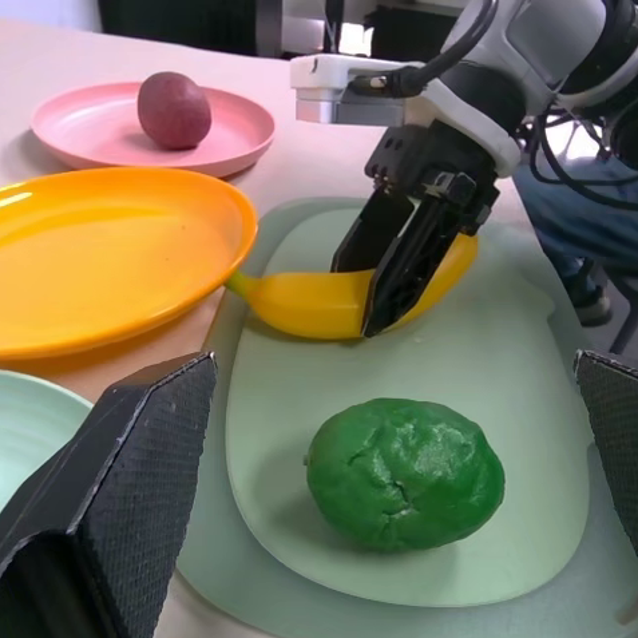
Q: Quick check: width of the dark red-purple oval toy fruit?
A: I'd estimate 5.8 cm.
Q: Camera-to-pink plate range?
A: The pink plate sits about 45.9 cm away.
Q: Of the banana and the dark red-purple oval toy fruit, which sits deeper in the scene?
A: The dark red-purple oval toy fruit is further away.
